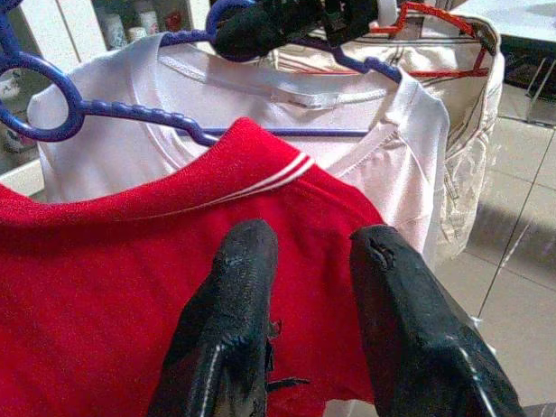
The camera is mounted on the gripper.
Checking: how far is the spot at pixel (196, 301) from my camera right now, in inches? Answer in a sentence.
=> It's roughly 2.7 inches from the lens.
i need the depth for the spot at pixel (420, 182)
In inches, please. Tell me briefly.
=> Roughly 12.1 inches.
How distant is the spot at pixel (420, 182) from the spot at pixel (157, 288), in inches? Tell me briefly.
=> Around 8.7 inches, point to point.
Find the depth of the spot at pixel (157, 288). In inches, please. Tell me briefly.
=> Roughly 8.9 inches.
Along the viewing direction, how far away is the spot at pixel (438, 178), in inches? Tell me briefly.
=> Around 12.6 inches.
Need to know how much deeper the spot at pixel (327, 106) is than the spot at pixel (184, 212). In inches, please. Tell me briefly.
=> 3.1 inches, approximately.
